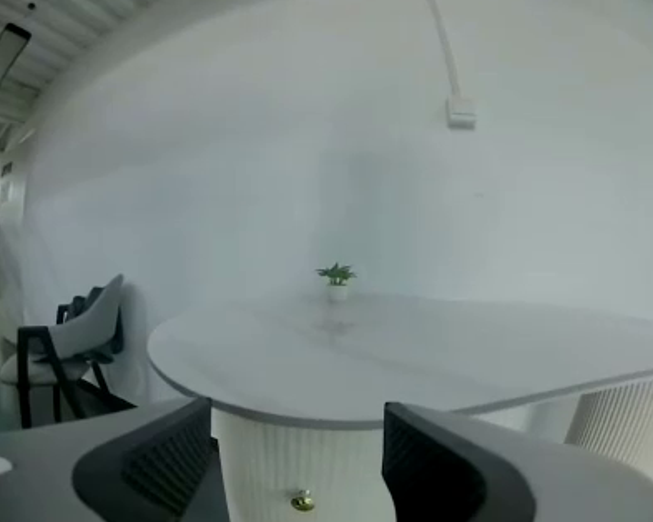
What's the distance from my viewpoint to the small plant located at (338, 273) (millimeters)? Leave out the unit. 622
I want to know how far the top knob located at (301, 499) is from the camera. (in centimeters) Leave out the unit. 21.1
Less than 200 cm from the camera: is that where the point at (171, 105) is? yes
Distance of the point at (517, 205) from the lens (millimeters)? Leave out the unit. 671
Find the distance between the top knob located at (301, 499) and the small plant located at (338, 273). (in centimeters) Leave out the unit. 47.7
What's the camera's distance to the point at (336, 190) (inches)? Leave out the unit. 30.2
